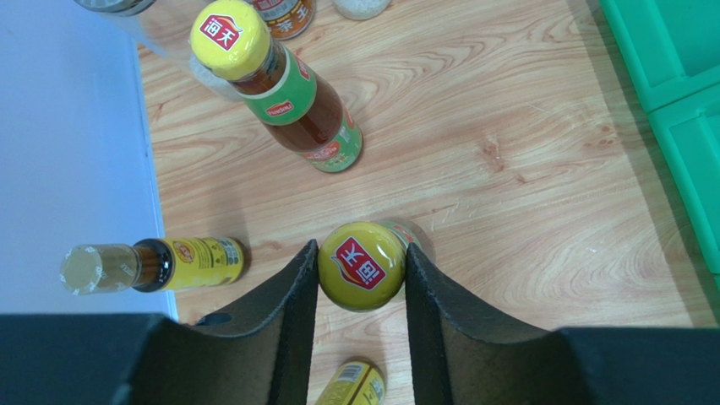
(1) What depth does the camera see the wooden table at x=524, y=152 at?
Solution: 12.1 in
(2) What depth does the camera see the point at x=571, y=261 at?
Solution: 11.4 in
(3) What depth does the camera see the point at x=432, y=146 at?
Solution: 12.7 in
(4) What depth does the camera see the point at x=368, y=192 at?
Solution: 12.9 in
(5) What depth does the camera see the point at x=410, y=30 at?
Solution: 13.3 in
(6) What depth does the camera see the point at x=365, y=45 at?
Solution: 13.6 in
